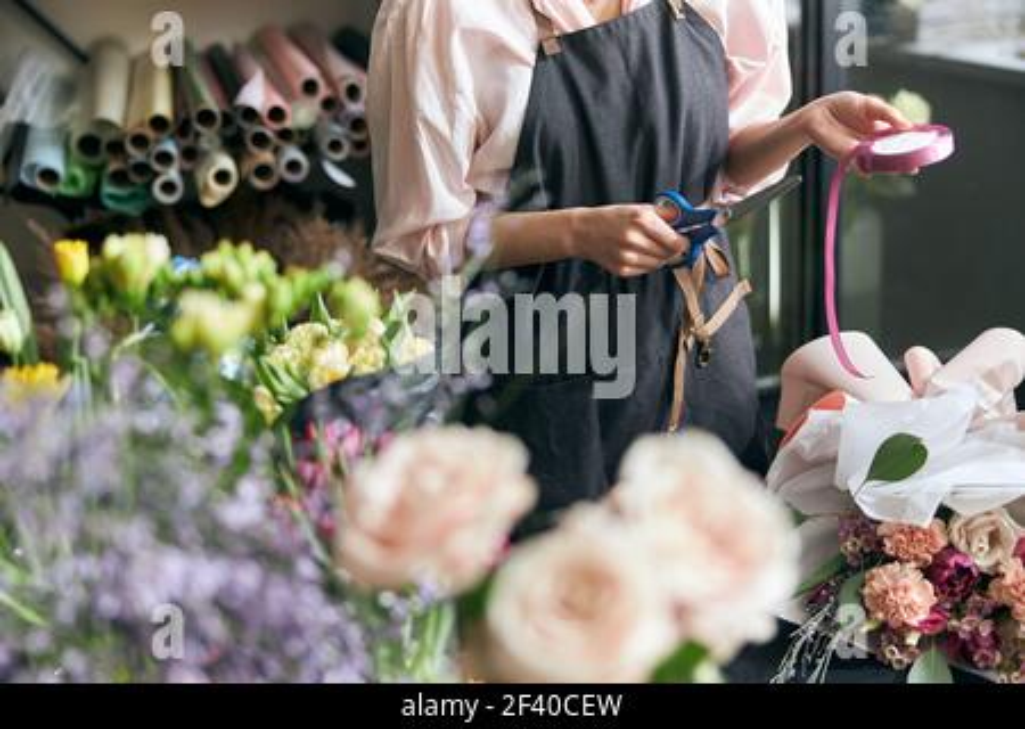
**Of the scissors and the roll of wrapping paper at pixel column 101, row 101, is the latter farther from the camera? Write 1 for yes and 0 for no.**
1

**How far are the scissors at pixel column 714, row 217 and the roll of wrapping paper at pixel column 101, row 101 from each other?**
Straight-line distance, the scissors at pixel column 714, row 217 to the roll of wrapping paper at pixel column 101, row 101: 4.8 ft.

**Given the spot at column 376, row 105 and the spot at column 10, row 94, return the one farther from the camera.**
Between the spot at column 376, row 105 and the spot at column 10, row 94, the one lying at greater depth is the spot at column 10, row 94.

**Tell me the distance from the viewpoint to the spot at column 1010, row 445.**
The distance from the camera to the spot at column 1010, row 445 is 7.4 ft.

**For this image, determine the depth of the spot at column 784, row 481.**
The spot at column 784, row 481 has a depth from the camera of 7.4 ft.

